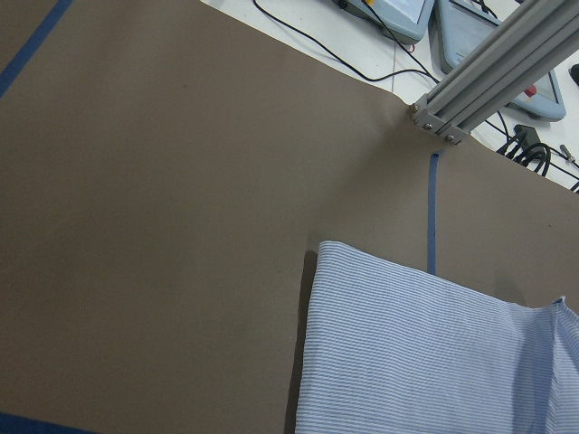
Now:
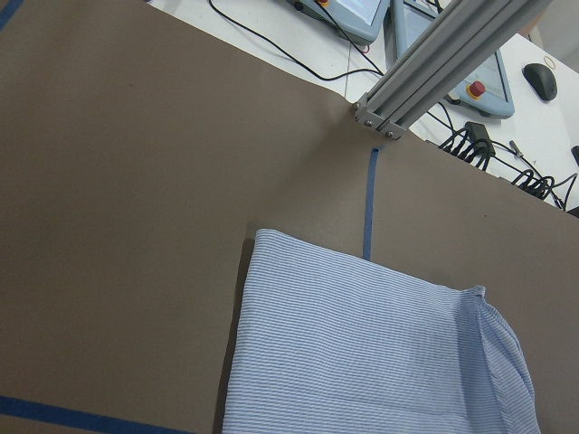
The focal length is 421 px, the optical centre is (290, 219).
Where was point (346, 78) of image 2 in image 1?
[393, 78]
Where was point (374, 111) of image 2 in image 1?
[436, 114]
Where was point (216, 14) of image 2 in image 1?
[260, 13]
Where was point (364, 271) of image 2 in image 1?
[433, 288]
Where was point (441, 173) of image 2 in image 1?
[503, 179]
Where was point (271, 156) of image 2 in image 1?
[330, 162]
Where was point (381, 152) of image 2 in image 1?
[441, 157]
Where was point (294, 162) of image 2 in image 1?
[354, 168]
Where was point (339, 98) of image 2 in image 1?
[396, 99]
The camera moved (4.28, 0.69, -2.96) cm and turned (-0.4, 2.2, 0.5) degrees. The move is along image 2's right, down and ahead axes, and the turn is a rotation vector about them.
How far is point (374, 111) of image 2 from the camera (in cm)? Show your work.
In image 1: (436, 114)
Lens distortion: small
Corrected for the turn = (436, 114) rotated by (0.4, -2.2, -0.5) degrees = (417, 111)
Parallax in x = 417 - 374 = 43 px
Pixels from centre = 417 - 290 = 127 px
Depth = (focal length * move right - pixels from centre * move ahead) / parallax = (421 * 4.28 - 127 * (-2.96)) / 43 = (1801.88 - (-375.92)) / 43 = 2177.8 / 43 = 50.6 cm
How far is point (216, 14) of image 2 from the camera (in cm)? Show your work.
In image 1: (260, 13)
Lens distortion: small
Corrected for the turn = (260, 13) rotated by (0.4, -2.2, -0.5) degrees = (242, 9)
Parallax in x = 242 - 216 = 26 px
Pixels from centre = 242 - 290 = -48 px
Depth = (focal length * move right - pixels from centre * move ahead) / parallax = (421 * 4.28 - (-48) * (-2.96)) / 26 = (1801.88 - 142.08) / 26 = 1659.8 / 26 = 63.8 cm
